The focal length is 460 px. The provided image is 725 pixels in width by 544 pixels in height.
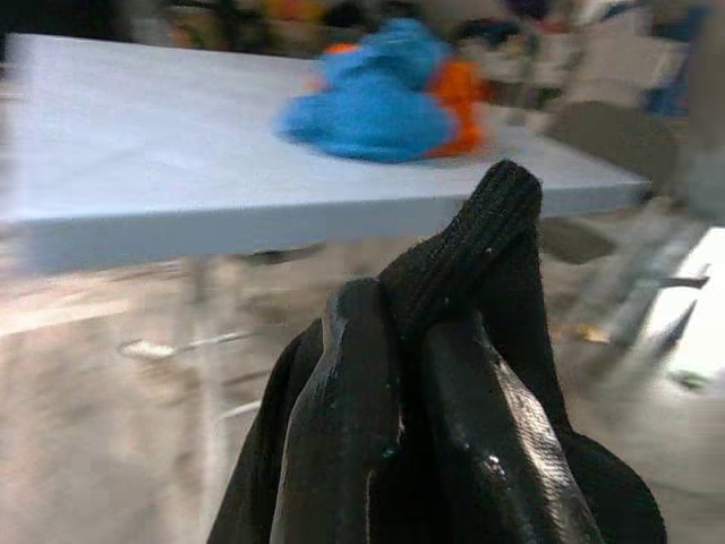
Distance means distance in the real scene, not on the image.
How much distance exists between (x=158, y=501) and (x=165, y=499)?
0.044ft

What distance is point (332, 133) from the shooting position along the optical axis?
498mm

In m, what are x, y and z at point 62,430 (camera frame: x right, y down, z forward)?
(-0.604, 0.317, 0.916)

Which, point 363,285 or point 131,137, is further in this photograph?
point 131,137

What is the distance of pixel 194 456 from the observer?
0.92 m

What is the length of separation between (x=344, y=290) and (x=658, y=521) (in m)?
0.08

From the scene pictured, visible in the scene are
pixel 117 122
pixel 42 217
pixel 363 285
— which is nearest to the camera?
pixel 363 285

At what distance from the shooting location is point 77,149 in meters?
0.40

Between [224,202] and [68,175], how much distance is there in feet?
0.39

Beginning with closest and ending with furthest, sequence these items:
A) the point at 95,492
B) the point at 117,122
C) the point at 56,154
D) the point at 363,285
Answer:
the point at 363,285 < the point at 56,154 < the point at 117,122 < the point at 95,492

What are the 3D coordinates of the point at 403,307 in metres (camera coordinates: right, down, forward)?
(0.006, 0.006, 0.076)

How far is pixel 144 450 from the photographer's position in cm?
91.2

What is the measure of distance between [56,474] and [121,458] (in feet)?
0.36

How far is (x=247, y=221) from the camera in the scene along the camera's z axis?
364 millimetres

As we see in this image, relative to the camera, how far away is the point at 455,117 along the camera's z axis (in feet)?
1.77

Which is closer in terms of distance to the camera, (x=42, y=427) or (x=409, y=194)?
(x=409, y=194)

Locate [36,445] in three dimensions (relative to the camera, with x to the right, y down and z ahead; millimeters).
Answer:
(-632, 336, 884)

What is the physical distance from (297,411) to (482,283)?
0.04 metres

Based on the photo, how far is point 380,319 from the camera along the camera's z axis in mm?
75

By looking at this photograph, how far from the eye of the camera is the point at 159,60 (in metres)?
0.79

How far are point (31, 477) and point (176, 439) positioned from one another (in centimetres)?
24.8

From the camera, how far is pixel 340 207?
0.40 metres

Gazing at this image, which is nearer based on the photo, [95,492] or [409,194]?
[409,194]
